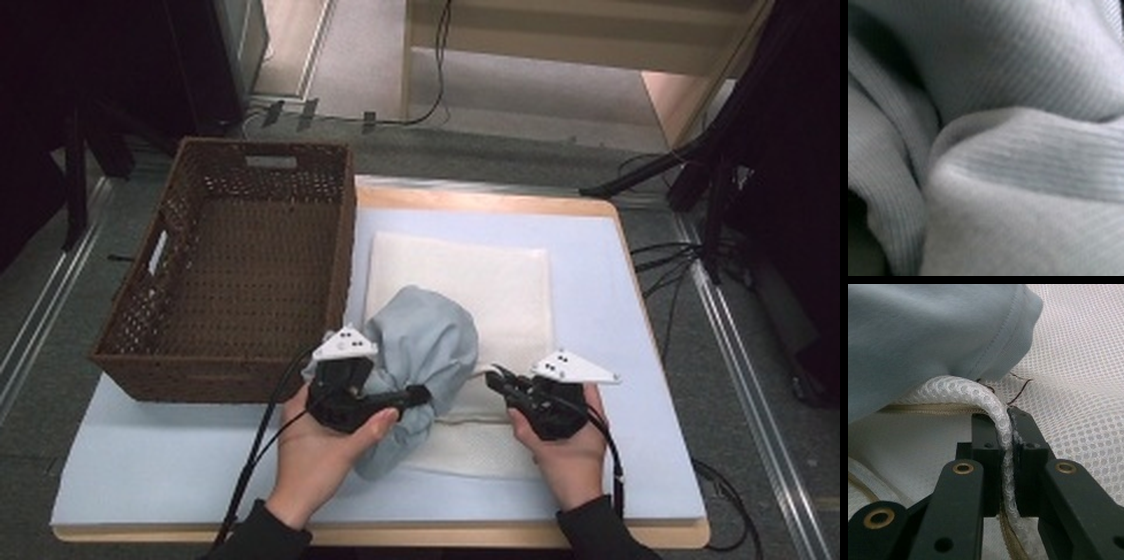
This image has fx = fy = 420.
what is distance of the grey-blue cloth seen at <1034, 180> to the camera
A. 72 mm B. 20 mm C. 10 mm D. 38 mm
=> A. 72 mm
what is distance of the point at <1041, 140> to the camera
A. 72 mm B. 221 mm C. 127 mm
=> A. 72 mm
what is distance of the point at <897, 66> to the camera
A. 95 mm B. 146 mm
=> A. 95 mm
